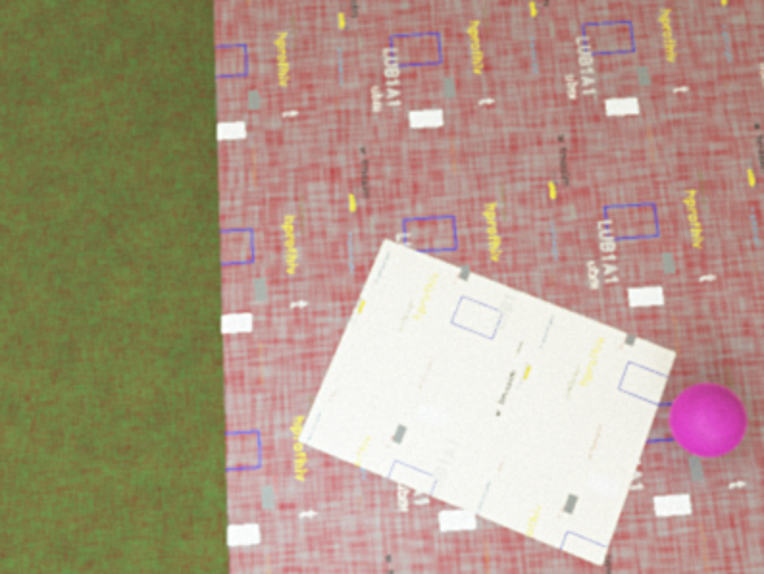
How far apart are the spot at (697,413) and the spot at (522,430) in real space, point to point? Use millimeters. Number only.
156

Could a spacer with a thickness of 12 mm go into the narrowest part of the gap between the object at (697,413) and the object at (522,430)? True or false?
True

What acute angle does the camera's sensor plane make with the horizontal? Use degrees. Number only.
15

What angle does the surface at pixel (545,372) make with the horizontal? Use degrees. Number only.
0

